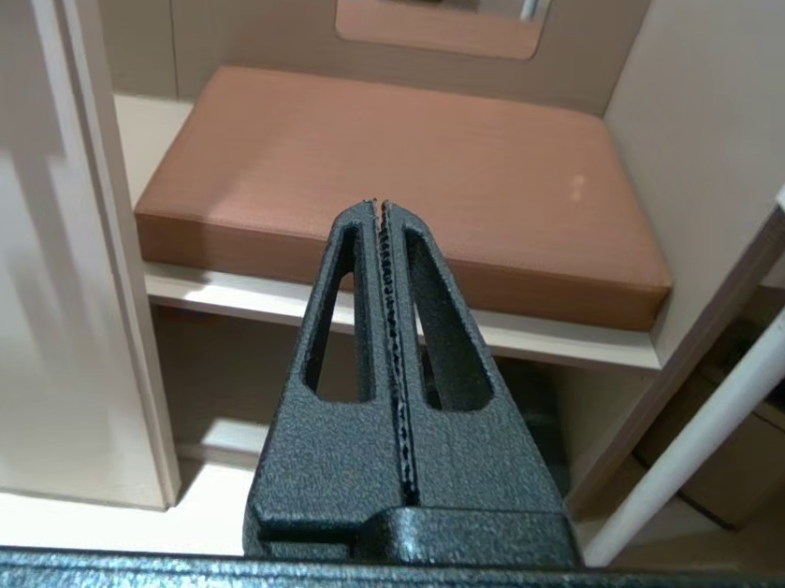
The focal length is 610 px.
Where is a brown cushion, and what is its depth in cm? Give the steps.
Position in the image: (298, 145)
Edges: (165, 157), (648, 227)
Size in the image = sqrt((648 - 165)^2 + (227 - 157)^2) = 488 px
Physical size ≈ 68.6 cm
Distance from the camera = focal length * physical size / size in the image = 610 * 68.6 / 488 = 85.8 cm
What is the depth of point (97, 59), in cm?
52.7
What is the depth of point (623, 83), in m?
1.019
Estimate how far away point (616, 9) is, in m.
0.973
